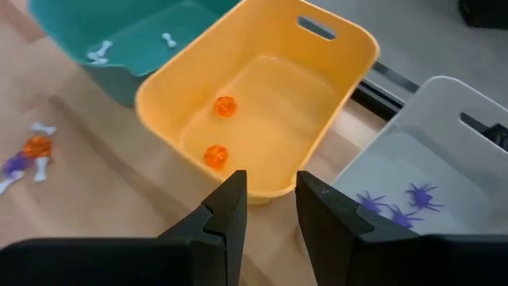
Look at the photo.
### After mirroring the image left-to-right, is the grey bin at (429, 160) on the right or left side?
left

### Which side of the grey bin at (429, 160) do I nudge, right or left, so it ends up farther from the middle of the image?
left

